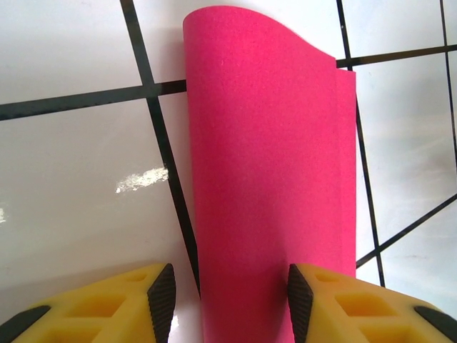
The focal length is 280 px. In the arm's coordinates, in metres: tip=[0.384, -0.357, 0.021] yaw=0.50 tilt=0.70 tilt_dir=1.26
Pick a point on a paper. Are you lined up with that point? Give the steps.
Paper: pixel (271, 179)
Spot straight below the gripper: (231, 276)
Error right in the image ≈ 0.011 m
Error up in the image ≈ 0.033 m
Image right, in the arm's axes = (cos(yaw), sin(yaw)) = (cos(0.50), sin(0.50)) = (0.878, 0.479)
Image up, in the arm's axes = (-sin(yaw), cos(yaw)) = (-0.479, 0.878)
Move = error right * image right + error up * image up = 0.011 * (0.878, 0.479) + 0.033 * (-0.479, 0.878) = (-0.006, 0.034) m
New position = tip + move = (0.384, -0.357) + (-0.006, 0.034) = (0.378, -0.323) m
Distance to move = sqrt((-0.006)^2 + 0.034^2) = 0.035 m
Lined up (within 0.02 m)? 0.035 >= 0.02, so no
